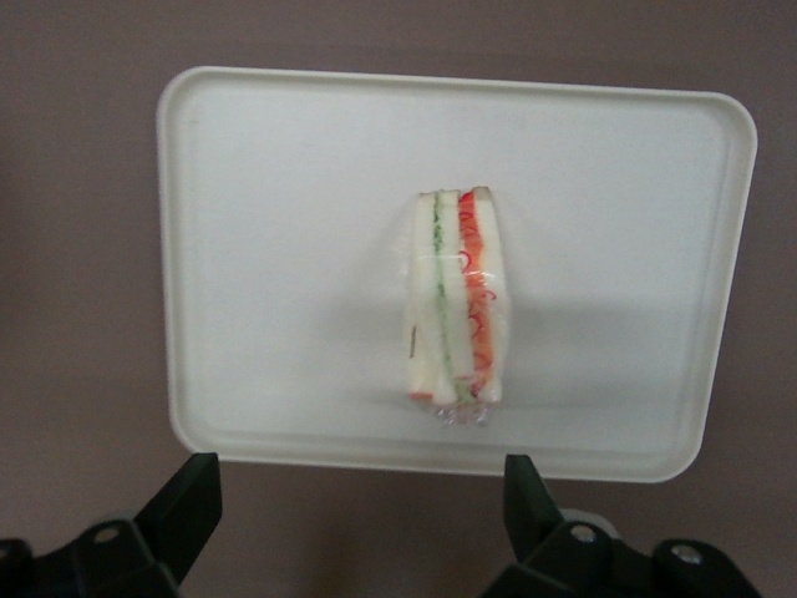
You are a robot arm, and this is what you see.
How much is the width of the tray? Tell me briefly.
10.6 inches, roughly.
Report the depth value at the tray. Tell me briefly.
The camera is 12.4 inches from the tray.
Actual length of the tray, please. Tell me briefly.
Looks like 15.1 inches.
